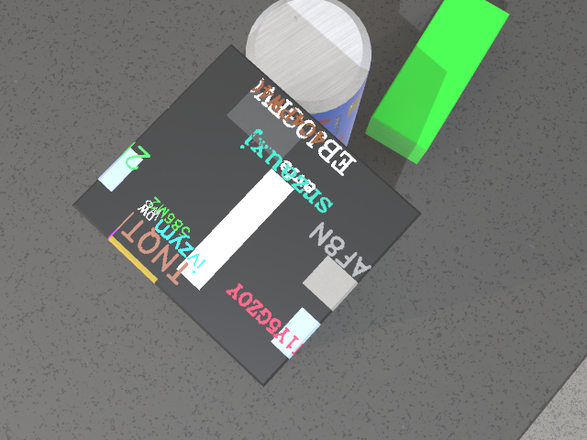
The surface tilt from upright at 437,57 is 90 degrees.
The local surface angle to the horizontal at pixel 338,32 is 0 degrees.
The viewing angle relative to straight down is 9 degrees.
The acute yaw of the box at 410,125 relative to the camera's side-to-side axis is 58 degrees.
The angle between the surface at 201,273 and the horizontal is 0 degrees.
